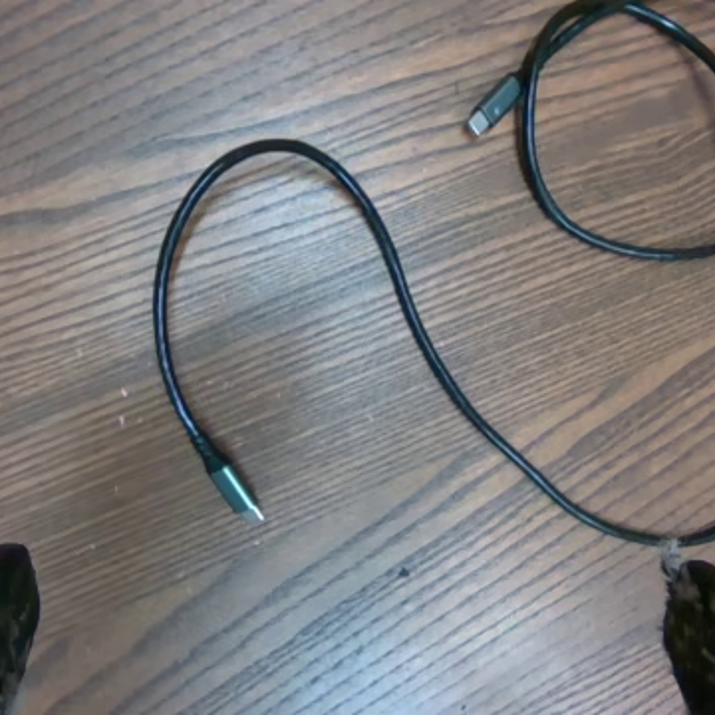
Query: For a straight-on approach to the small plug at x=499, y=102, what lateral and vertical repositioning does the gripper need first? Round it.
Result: right by 6 centimetres and up by 5 centimetres
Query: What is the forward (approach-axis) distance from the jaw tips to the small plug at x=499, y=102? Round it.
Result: 21 centimetres
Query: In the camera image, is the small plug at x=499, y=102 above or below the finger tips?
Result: above
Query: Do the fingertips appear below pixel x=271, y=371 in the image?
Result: yes
